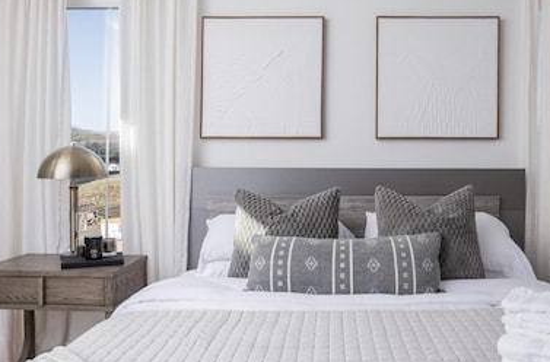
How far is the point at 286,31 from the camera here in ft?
12.3

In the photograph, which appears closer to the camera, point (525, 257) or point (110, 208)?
point (525, 257)

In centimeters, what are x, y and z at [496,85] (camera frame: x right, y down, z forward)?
(127, -55, 360)

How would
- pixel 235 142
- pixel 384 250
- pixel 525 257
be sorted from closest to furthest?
pixel 384 250, pixel 525 257, pixel 235 142

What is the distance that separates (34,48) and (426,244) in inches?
98.8

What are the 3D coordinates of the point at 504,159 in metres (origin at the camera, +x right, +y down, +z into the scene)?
(1.33, -0.12, 3.63)

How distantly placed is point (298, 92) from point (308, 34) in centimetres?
34

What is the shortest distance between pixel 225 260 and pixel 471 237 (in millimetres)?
1218

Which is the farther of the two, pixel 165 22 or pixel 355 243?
pixel 165 22

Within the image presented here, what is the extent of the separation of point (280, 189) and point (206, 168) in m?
0.44

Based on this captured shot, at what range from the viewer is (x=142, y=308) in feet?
8.46

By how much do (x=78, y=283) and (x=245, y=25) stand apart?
168 centimetres

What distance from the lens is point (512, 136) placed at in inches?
143

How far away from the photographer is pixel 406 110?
3.67 m

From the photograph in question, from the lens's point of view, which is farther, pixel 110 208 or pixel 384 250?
pixel 110 208

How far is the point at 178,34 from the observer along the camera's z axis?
12.4 feet

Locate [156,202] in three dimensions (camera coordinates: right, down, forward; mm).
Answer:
(-666, 123, 3789)

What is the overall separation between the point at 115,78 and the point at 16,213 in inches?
38.5

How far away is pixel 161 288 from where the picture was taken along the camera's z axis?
2812mm

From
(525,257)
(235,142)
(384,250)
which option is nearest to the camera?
(384,250)

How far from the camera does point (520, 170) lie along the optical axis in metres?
3.53

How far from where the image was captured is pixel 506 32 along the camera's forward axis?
3635mm

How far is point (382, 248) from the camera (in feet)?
8.98
